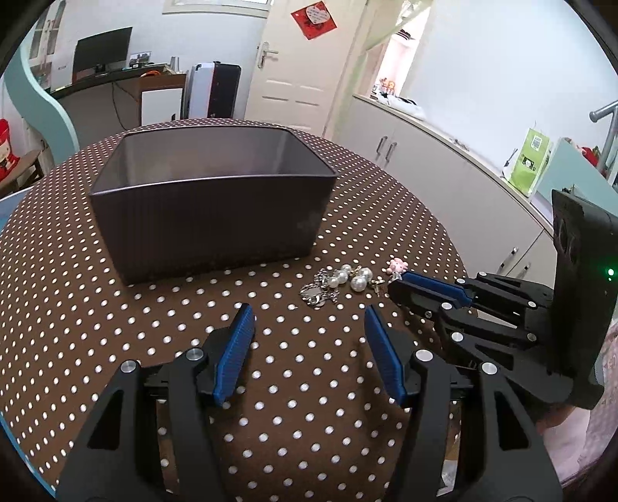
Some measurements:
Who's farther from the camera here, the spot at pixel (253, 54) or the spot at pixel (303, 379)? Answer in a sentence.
Between the spot at pixel (253, 54) and the spot at pixel (303, 379), the object deeper in the scene is the spot at pixel (253, 54).
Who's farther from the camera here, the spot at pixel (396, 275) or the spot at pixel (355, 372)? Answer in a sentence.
Between the spot at pixel (396, 275) and the spot at pixel (355, 372), the object deeper in the scene is the spot at pixel (396, 275).
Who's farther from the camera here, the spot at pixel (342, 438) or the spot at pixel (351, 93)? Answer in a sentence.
Between the spot at pixel (342, 438) and the spot at pixel (351, 93), the object deeper in the scene is the spot at pixel (351, 93).
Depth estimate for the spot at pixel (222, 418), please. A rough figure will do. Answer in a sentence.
The camera is separated from the spot at pixel (222, 418) by 9cm.
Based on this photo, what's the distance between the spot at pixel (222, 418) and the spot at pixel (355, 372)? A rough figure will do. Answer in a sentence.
The 3D distance between the spot at pixel (222, 418) and the spot at pixel (355, 372) comes to 8cm.
